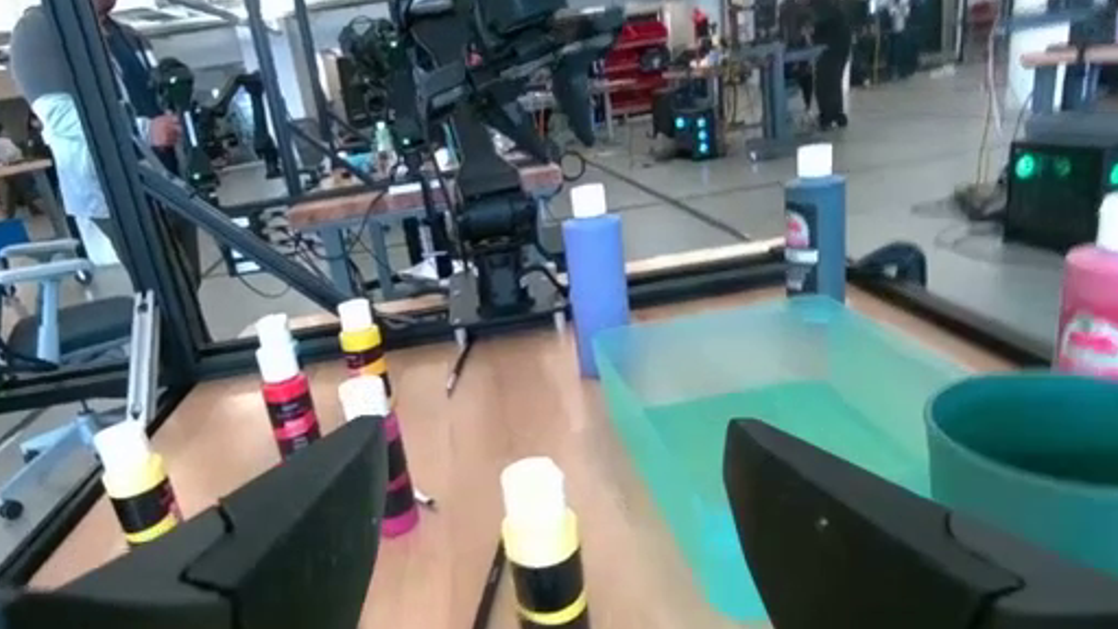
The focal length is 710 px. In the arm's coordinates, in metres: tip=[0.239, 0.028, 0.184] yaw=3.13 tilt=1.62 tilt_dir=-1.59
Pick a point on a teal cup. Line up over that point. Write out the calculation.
Teal cup: pixel (1064, 451)
Spot straight below the gripper: below the image
Offset right in the image ≈ 0.193 m
Offset up in the image ≈ 0.147 m
Image right, in the arm's axes = (cos(yaw), sin(yaw)) = (cos(3.13), sin(3.13)) = (-1.000, 0.012)
Image up, in the arm's axes = (-sin(yaw), cos(yaw)) = (-0.012, -1.000)
Move = offset right × image right + offset up × image up = 0.193 × (-1.000, 0.012) + 0.147 × (-0.012, -1.000) = (-0.195, -0.145) m
Target = tip + move = (0.239, 0.028) + (-0.195, -0.145) = (0.044, -0.117) m
Distance to move = √((-0.195)² + (-0.145)²) = 0.243 m
Lined up before the move (within 0.02 m)? 0.243 ≥ 0.02, so no
